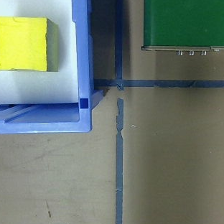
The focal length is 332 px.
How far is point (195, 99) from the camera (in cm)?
47.7
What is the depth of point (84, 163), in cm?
48.8
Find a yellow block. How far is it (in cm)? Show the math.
Position in the image: (22, 43)
Edges: (23, 69), (24, 17)
Apparent size = √((24 - 23)² + (69 - 17)²) = 52 px
Actual size ≈ 5.9 cm
Depth = focal length · actual size / apparent size = 332 · 5.9 / 52 = 37.7 cm
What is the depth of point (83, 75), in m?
0.33
